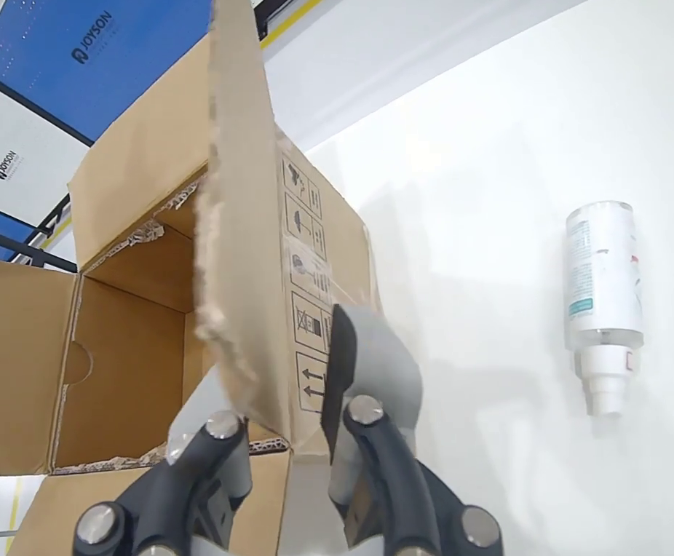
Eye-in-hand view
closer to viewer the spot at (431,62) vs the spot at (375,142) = spot at (375,142)
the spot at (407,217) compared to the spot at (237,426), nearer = spot at (237,426)
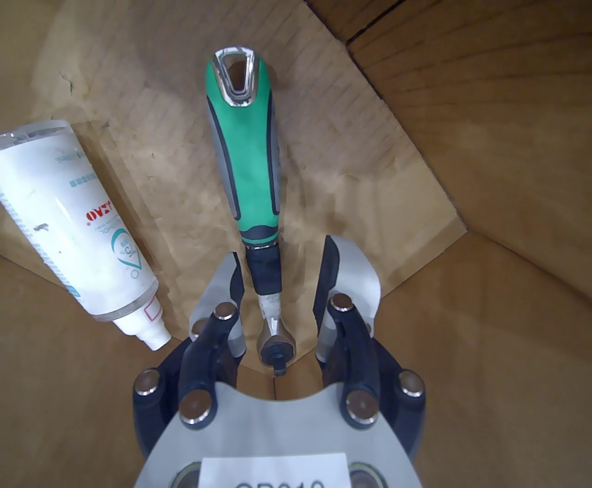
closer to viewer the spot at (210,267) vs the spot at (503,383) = spot at (503,383)
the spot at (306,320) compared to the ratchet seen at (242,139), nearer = ratchet seen at (242,139)
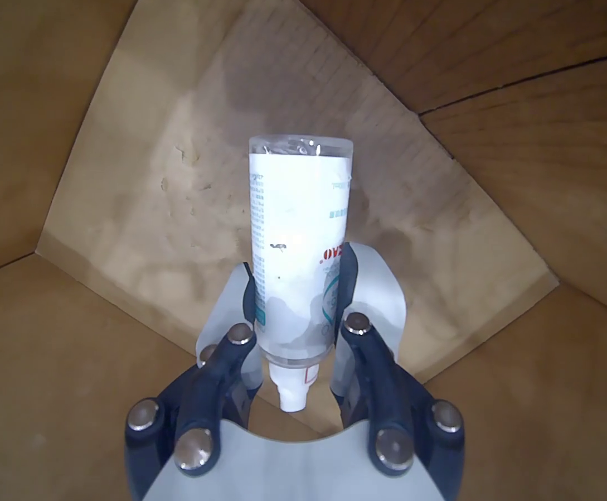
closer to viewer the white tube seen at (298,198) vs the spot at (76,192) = white tube seen at (298,198)
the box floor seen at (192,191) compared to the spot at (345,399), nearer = spot at (345,399)
